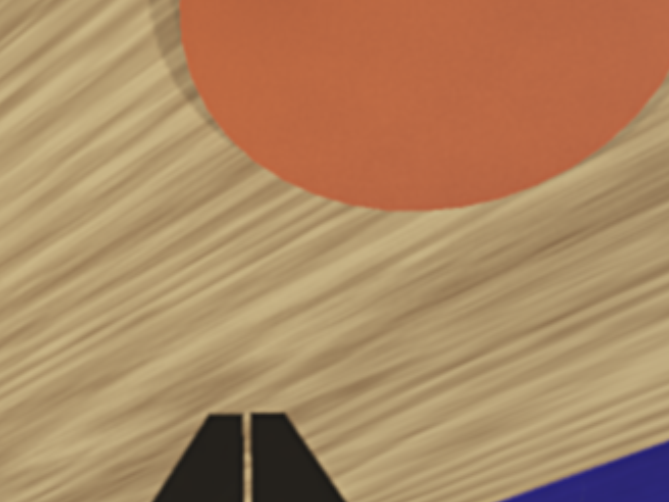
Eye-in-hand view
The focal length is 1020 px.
Prompt: does the camera sit more than 40 cm from the point at (x=576, y=54)
Response: nope

Prompt: does the point at (x=58, y=127) sit further than 36 cm away from the lens
Response: nope

Prompt: What depth does the camera see the point at (x=253, y=335) at? In centimeters, please. Leave out the unit.
Response: 27.7

Prompt: Am I right that the point at (x=627, y=419) is closer to the camera than the point at (x=376, y=229), or not?
Response: nope

Prompt: Find the real distance, not the image one, between the point at (x=576, y=54) and the point at (x=333, y=243). In centimeters, please. Leave out the unit.
Response: 7.5

Prompt: What is the distance between the camera and the point at (x=333, y=243)? In centimeters, please. Leave out the unit.
Response: 25.2

Prompt: What is the distance between the camera and the point at (x=66, y=317)? In centimeters, please. Leave out the unit.
Response: 26.9

